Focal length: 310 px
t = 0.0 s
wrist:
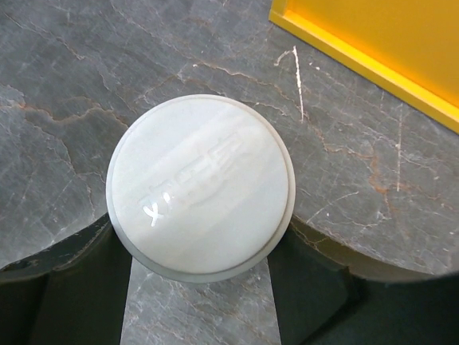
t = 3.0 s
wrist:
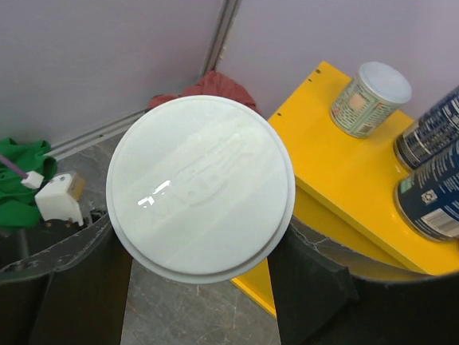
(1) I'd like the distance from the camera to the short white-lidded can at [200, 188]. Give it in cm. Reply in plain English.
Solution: The camera is 10.6 centimeters from the short white-lidded can at [200, 188].
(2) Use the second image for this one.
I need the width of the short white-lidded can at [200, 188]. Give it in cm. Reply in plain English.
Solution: 6.6 centimeters wide.
